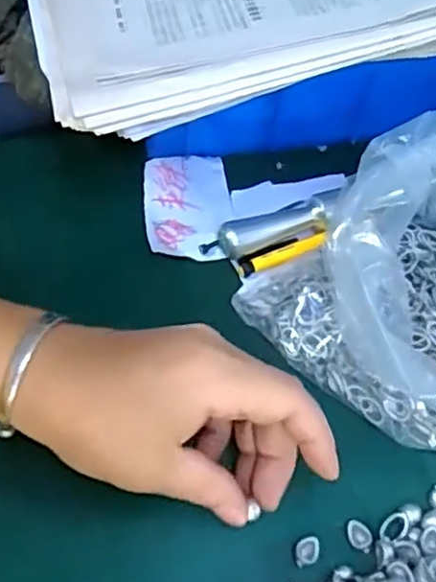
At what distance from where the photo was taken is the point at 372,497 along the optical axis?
33.0cm

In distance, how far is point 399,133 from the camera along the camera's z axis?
1.075 ft

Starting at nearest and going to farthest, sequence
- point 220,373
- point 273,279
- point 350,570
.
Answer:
point 220,373, point 350,570, point 273,279

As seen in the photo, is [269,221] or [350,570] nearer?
[350,570]

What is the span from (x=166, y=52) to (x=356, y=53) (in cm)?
9.5

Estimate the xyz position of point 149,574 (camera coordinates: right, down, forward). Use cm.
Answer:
(-2.9, 12.1, 30.7)

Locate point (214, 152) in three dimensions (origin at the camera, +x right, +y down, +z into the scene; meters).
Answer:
(-0.002, -0.089, 0.416)

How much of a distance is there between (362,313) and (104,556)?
16.6 centimetres

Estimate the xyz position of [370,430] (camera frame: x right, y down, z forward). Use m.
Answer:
(0.077, 0.068, 0.344)

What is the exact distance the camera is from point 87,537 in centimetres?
31.0

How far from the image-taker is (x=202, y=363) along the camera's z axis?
0.26 metres

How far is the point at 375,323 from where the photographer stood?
0.34 m

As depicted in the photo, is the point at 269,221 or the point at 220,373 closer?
the point at 220,373

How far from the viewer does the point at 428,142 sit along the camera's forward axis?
34.0cm

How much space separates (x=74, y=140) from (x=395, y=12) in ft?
0.77

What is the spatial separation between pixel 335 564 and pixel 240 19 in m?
0.27

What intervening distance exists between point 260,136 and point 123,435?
0.712 ft

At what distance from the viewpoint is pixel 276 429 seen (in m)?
0.30

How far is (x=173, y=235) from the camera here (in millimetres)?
388

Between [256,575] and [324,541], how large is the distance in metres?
0.04

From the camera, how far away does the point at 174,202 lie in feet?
1.31

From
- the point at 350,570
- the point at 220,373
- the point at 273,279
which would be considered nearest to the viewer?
the point at 220,373
